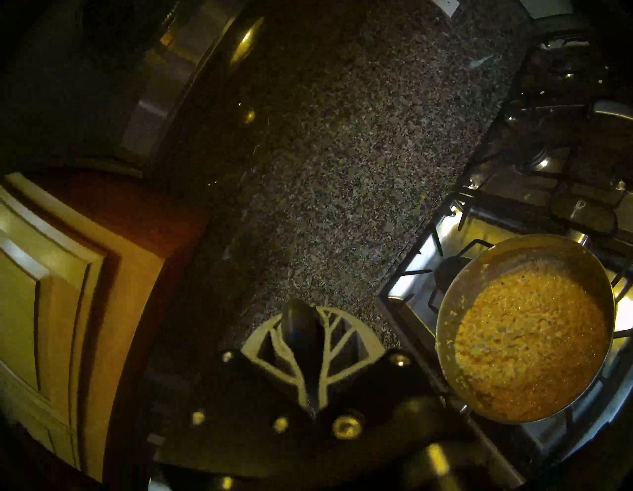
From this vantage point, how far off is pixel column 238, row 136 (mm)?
Depth: 484 millimetres.
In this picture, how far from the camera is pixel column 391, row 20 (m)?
About 0.456 metres from the camera.
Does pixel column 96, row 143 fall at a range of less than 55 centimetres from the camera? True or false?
true
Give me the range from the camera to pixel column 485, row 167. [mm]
The camera is 481 millimetres from pixel column 485, row 167.
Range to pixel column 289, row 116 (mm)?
I'd estimate 491 millimetres.
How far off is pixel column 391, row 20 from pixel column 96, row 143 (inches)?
Roughly 25.2 inches in a straight line.
